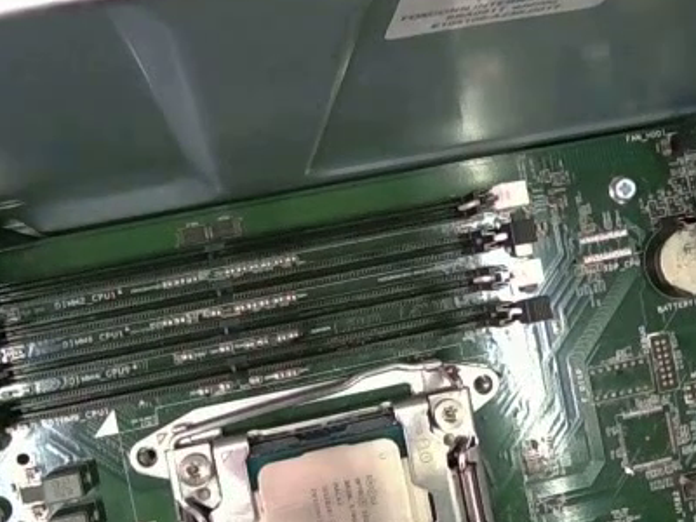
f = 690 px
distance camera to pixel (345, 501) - 18.2 centimetres
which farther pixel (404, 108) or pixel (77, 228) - pixel (77, 228)
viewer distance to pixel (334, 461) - 18.2 centimetres
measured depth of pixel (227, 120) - 11.6 centimetres
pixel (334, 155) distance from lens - 16.0 centimetres
